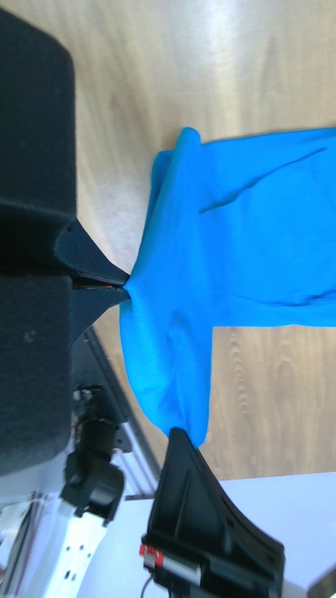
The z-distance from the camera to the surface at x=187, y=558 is 0.214 m.
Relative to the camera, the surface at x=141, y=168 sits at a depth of 0.301 m.
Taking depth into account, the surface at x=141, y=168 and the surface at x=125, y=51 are 0.092 m apart.
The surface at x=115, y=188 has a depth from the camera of 0.313 m.
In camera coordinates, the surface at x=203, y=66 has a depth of 0.252 m.
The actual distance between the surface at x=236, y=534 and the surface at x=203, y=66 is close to 0.368 m.
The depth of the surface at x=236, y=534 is 0.217 m.
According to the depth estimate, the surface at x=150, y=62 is 0.252 m from the camera.
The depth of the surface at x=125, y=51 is 0.249 m.
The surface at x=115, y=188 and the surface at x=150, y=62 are 0.110 m apart.
